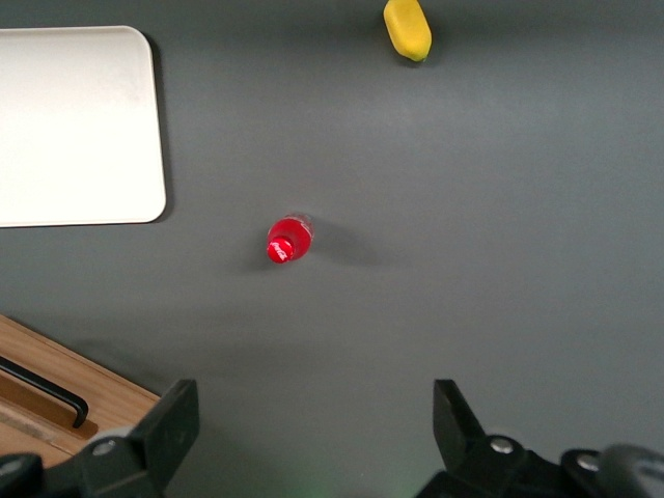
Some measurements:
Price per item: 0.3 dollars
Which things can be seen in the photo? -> A white tray, a red bottle, a yellow object, a wooden item with a black handle, and black gripper fingers are on or over a grey surface.
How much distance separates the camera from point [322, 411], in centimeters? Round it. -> 65
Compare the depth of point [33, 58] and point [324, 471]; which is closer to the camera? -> point [33, 58]
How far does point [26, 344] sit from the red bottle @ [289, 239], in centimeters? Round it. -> 46
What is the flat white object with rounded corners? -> A tray or board
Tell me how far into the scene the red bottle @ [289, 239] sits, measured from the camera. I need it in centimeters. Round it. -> 43
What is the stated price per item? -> 0.3 dollars
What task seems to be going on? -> Possibly a robot picking up tabletop objects
